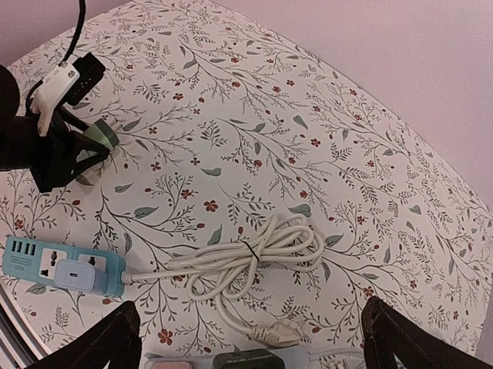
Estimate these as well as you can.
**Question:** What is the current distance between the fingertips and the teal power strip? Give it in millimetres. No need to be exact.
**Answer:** 278

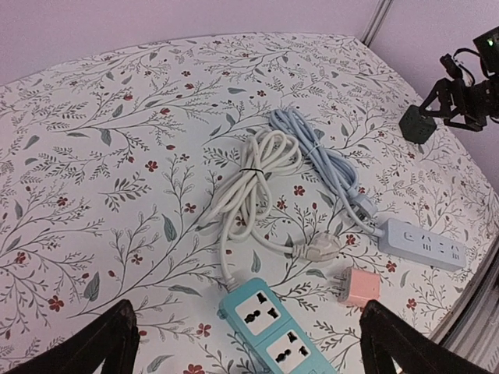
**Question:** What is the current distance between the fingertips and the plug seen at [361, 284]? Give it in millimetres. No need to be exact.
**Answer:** 225

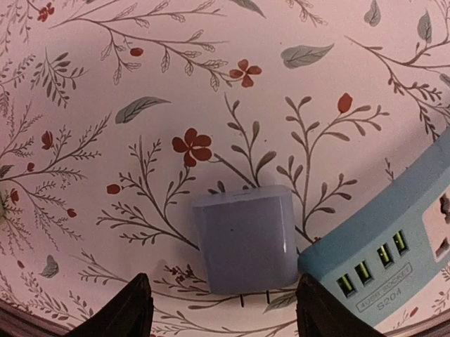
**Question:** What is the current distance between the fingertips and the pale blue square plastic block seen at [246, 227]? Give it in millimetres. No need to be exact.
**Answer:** 29

